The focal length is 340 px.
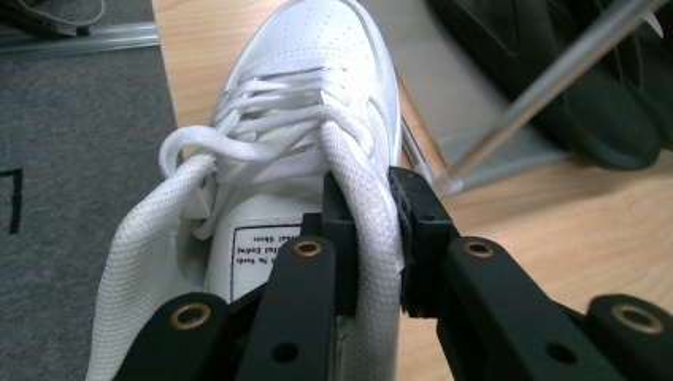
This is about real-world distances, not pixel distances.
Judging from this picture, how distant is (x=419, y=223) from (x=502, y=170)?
0.220 meters

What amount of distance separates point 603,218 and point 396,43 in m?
0.228

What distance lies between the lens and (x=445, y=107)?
0.941ft

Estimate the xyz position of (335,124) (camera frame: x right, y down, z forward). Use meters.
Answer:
(0.000, -0.021, 0.110)

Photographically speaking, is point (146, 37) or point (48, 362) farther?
point (146, 37)

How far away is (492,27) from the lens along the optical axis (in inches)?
11.60

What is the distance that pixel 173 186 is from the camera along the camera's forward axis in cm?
9.9

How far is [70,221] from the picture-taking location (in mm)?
876

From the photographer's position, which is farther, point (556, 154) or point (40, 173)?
point (40, 173)

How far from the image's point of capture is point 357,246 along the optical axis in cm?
8.4

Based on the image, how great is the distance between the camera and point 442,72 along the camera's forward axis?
304 millimetres

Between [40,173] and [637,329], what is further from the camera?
[40,173]

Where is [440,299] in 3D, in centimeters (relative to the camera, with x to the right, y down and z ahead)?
(2.5, 2.6, 8.1)

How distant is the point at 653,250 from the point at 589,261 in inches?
2.62

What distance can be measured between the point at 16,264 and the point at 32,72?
1.927 feet

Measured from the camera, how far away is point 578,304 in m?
0.241

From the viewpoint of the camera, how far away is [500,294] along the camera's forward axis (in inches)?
2.43
